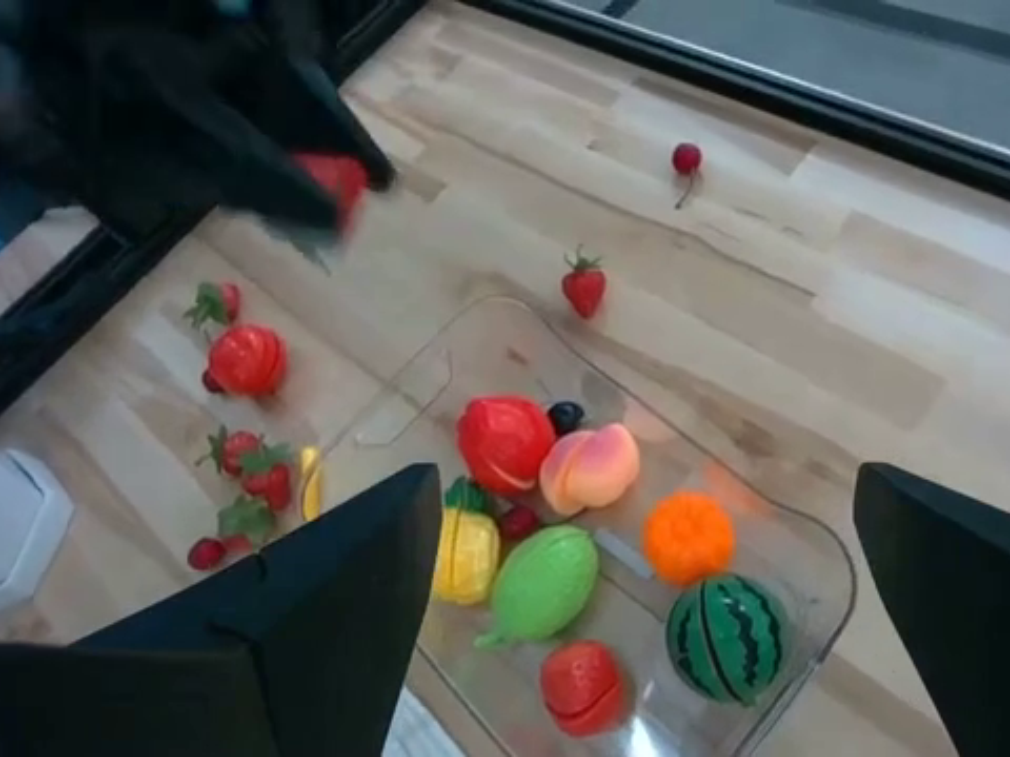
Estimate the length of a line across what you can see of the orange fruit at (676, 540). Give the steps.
True span: about 5.2 cm
Edge pixels: (644, 554), (731, 518)
Span in pixels = sqrt((731 - 644)^2 + (554 - 518)^2) = 94 px
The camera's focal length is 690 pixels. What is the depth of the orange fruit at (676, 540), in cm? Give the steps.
Depth = focal length * true span / span in pixels = 690 * 5.2 / 94 = 38.2 cm
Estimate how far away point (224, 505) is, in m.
0.493
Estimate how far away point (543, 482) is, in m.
0.405
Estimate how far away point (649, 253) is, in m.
0.509
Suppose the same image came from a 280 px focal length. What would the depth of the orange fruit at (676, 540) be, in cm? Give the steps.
Depth = focal length * true span / span in pixels = 280 * 5.2 / 94 = 15.5 cm
